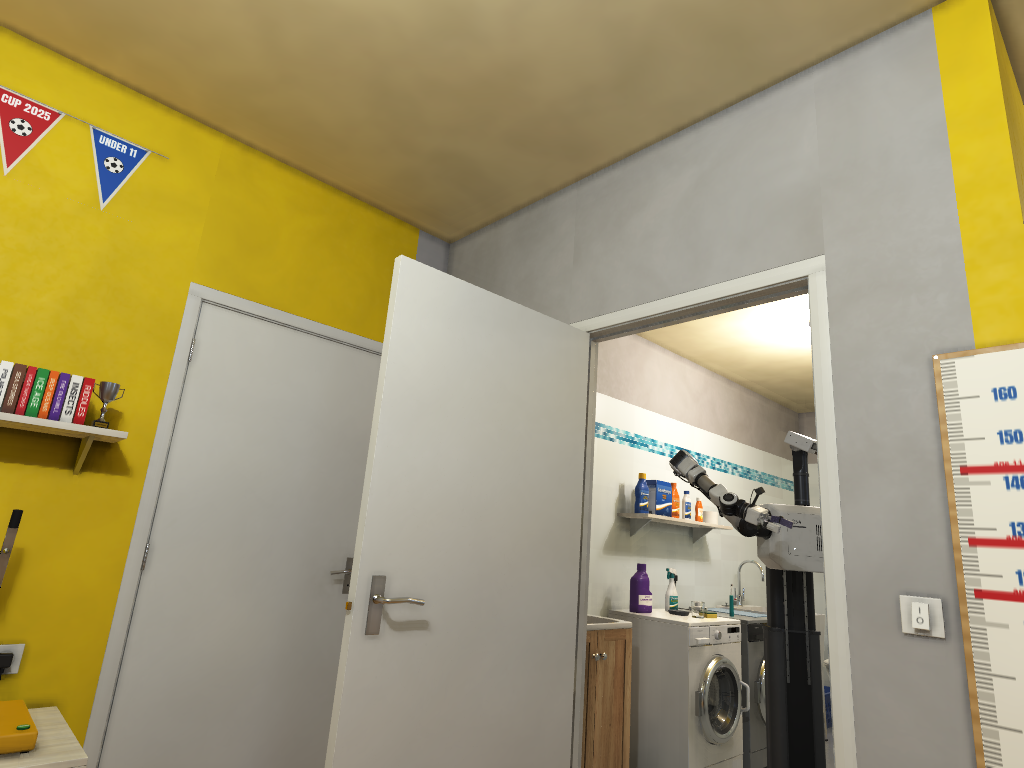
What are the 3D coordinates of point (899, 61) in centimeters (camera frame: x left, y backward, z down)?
(-110.9, -172.5, -92.3)

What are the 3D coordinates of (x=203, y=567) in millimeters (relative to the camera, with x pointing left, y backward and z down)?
(1141, -2230, 679)

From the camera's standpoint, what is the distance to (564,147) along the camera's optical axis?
2405 mm

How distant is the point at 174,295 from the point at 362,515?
4.184 feet

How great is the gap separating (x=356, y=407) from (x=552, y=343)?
1047mm

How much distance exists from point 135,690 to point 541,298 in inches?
81.33

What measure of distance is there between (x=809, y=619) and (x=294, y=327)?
2549 millimetres

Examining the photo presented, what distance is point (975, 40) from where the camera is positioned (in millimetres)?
1592

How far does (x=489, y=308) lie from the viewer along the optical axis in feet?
6.675

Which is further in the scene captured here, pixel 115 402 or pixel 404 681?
pixel 115 402

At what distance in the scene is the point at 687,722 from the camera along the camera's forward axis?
318.5 centimetres

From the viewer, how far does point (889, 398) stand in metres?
1.543

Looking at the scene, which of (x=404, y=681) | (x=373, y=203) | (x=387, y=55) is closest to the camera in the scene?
(x=404, y=681)

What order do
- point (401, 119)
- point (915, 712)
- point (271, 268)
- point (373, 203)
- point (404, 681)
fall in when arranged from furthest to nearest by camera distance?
point (373, 203)
point (271, 268)
point (401, 119)
point (404, 681)
point (915, 712)

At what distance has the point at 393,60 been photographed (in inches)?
80.06

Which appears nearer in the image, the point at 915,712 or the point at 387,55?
the point at 915,712

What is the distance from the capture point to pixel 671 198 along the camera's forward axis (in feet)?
7.273

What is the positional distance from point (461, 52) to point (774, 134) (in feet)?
3.470

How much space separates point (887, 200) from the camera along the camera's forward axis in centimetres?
166.0

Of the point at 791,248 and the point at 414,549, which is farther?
the point at 791,248

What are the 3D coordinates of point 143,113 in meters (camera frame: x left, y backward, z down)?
(1.398, -2.286, -1.026)

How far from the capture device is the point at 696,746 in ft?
10.496

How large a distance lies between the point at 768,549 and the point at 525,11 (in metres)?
2.201
